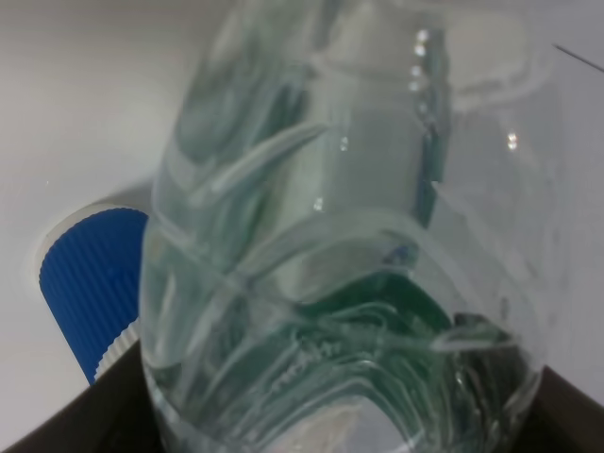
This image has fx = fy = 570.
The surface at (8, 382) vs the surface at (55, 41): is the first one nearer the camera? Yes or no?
no

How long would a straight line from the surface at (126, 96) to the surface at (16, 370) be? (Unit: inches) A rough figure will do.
about 5 inches

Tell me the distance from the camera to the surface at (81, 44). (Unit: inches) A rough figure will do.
about 8 inches

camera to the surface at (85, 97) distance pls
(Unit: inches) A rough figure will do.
about 8 inches

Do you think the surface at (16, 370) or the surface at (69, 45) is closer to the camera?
the surface at (69, 45)

